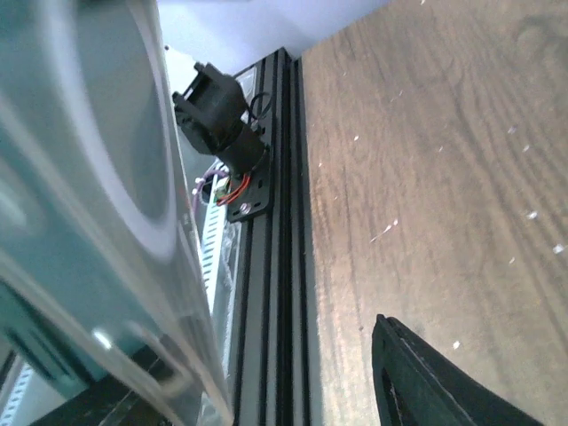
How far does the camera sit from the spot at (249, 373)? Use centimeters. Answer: ~33.6cm
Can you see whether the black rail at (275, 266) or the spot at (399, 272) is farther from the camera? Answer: the black rail at (275, 266)
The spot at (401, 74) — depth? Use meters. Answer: ~0.446m
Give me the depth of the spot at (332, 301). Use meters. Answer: ~0.330m
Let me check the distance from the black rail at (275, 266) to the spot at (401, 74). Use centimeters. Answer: ~29.5cm
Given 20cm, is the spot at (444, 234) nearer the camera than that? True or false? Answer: false
